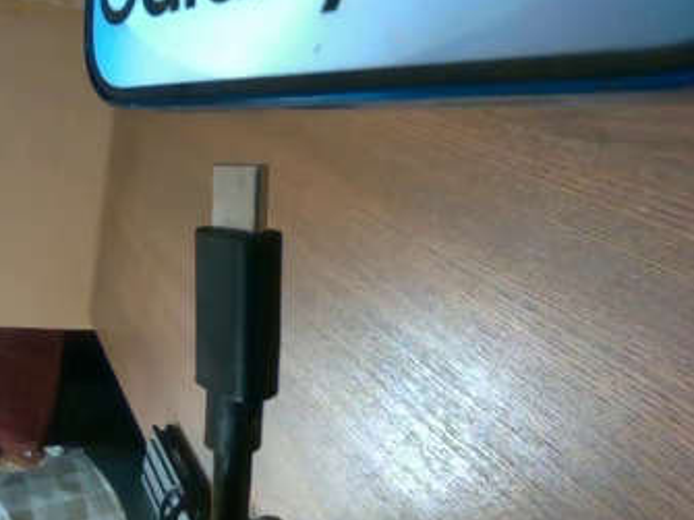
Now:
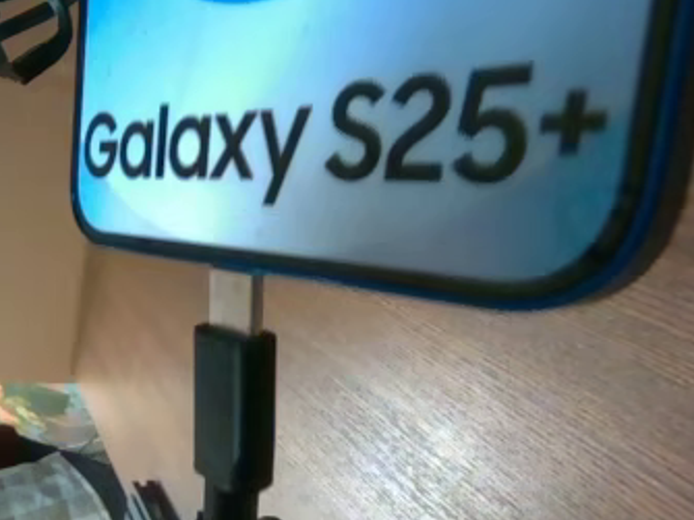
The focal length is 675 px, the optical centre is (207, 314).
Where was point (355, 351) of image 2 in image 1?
[384, 288]
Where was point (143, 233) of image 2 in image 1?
[173, 79]
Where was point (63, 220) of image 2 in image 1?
[80, 163]
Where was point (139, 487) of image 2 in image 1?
[158, 431]
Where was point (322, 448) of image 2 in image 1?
[347, 389]
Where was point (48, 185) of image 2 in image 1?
[65, 126]
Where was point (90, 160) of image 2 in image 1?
[106, 5]
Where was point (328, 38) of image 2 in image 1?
out of view
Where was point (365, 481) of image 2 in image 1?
[392, 423]
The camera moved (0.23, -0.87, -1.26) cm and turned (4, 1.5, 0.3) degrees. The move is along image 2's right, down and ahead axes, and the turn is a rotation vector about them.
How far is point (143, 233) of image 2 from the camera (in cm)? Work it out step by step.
Match in image 1: (173, 79)
Lens distortion: small
With the camera's turn undone = (173, 79) rotated by (-4, -1.5, -0.3) degrees = (155, 131)
Disparity in y = 131 - 233 = -102 px
Pixels from centre = 131 - 314 = -183 px
Depth = (focal length · move down - pixels from centre · move ahead) / disparity = (675 · (-0.87) - (-183) · (-1.26)) / (-102) = (-587.25 - 230.58) / (-102) = -817.83 / (-102) = 8.0 cm
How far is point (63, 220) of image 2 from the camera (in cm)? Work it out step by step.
Match in image 1: (80, 163)
Lens distortion: small
With the camera's turn undone = (80, 163) rotated by (-4, -1.5, -0.3) degrees = (63, 212)
Disparity in y = 212 - 220 = -8 px, too small to triangulate
Depth ≈ 86.9 cm
